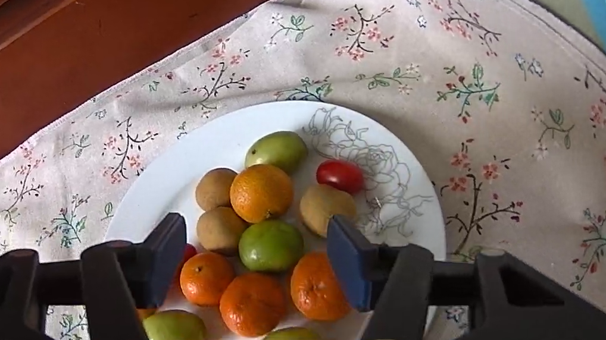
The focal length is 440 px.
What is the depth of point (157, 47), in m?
0.37
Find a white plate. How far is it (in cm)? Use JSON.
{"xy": [400, 212], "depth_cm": 21.8}
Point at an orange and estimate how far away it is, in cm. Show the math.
Position in the image: (252, 303)
Edge pixels: (219, 304), (286, 304)
Size in pixels = 286 − 219 = 67 px
Actual size ≈ 3.2 cm
Distance = focal length × actual size / size in pixels = 440 × 3.2 / 67 = 21.0 cm
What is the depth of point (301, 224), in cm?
23.3
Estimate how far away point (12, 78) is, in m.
0.34
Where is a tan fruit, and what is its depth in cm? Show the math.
Position in the image: (321, 201)
Edge pixels: (302, 221), (346, 192)
Size in pixels = √((346 − 302)² + (221 − 192)²) = 53 px
Actual size ≈ 2.7 cm
Distance = focal length × actual size / size in pixels = 440 × 2.7 / 53 = 22.4 cm
